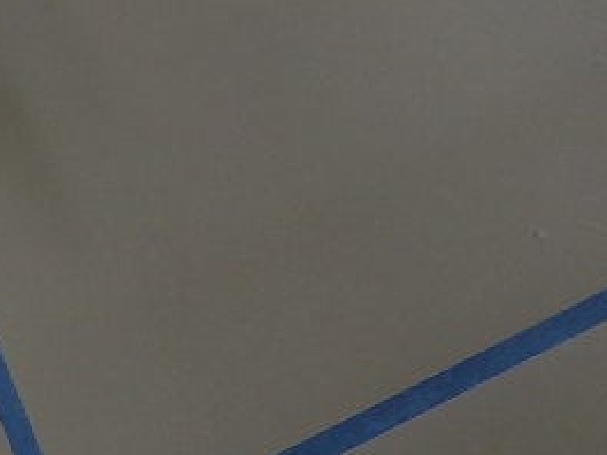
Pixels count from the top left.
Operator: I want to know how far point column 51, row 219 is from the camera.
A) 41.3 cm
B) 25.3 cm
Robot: A) 41.3 cm
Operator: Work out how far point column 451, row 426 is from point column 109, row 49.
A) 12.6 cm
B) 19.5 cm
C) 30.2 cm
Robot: B) 19.5 cm
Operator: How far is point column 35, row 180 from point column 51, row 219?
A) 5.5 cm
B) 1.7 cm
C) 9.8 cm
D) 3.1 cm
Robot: B) 1.7 cm
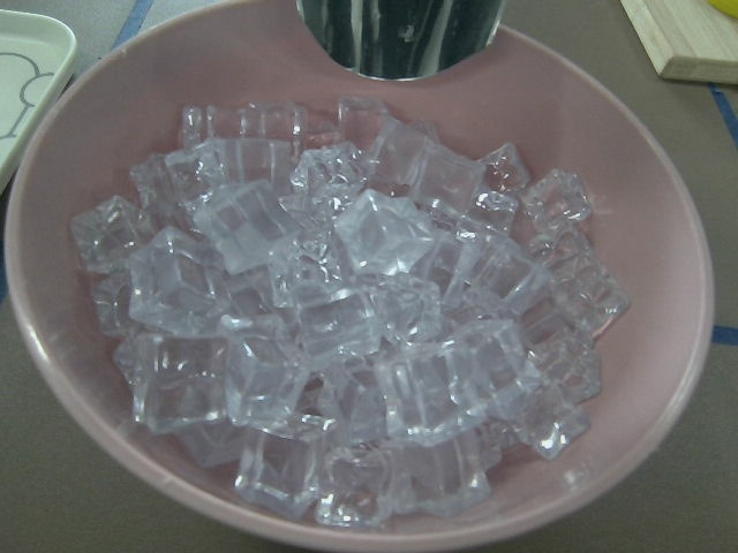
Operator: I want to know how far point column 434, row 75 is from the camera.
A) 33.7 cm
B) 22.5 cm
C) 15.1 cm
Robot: B) 22.5 cm
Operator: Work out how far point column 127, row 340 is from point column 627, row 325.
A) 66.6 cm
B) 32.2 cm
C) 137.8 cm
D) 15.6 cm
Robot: D) 15.6 cm
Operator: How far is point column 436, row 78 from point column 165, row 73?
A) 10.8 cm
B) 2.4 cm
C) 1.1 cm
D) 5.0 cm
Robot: A) 10.8 cm
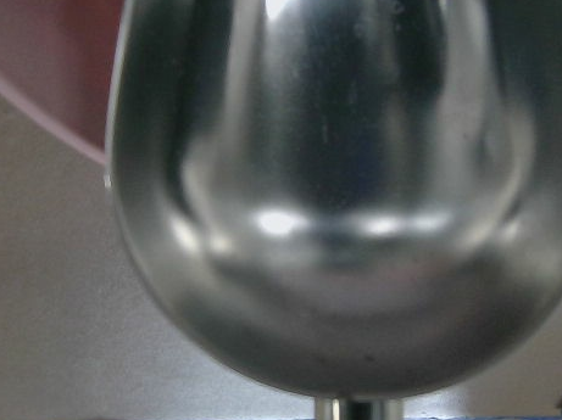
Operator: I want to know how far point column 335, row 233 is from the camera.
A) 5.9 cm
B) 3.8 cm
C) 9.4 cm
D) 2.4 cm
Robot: C) 9.4 cm
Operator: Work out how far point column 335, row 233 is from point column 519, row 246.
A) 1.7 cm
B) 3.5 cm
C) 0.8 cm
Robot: B) 3.5 cm
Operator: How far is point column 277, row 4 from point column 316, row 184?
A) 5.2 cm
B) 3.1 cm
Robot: B) 3.1 cm
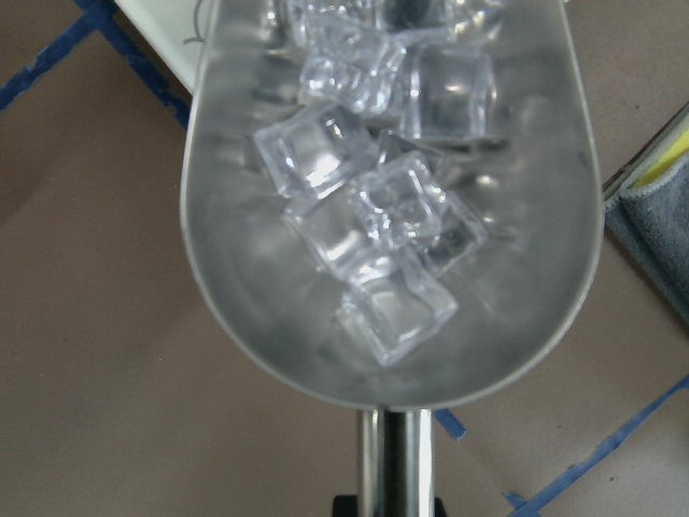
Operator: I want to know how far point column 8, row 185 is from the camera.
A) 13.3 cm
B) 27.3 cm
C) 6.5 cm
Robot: B) 27.3 cm
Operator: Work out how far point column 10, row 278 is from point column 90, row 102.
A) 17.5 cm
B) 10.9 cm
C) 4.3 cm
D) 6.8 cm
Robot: B) 10.9 cm
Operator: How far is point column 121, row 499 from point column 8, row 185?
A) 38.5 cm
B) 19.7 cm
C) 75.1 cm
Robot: B) 19.7 cm
